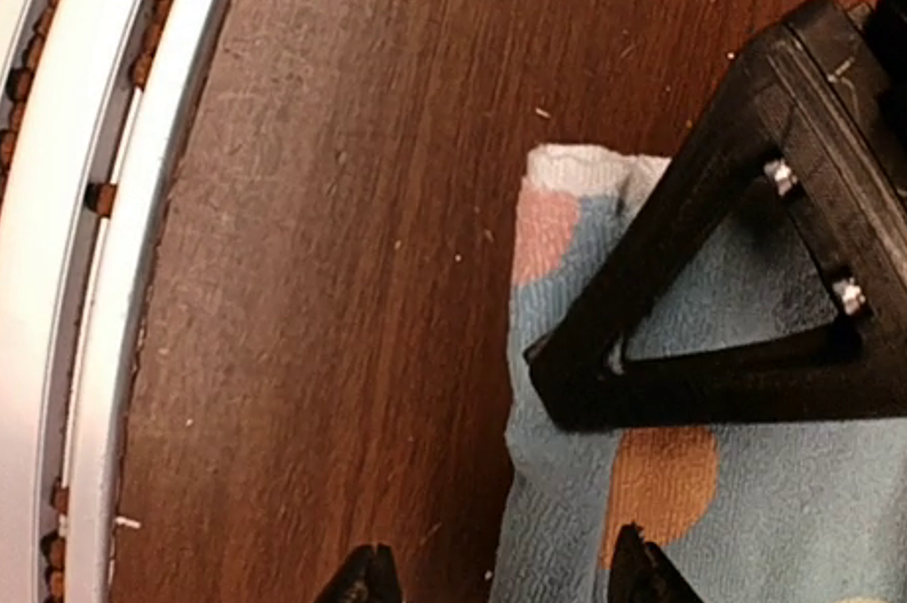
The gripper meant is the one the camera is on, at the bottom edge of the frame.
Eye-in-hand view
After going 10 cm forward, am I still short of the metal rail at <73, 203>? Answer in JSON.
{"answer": false}
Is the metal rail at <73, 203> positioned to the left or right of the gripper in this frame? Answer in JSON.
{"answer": "left"}
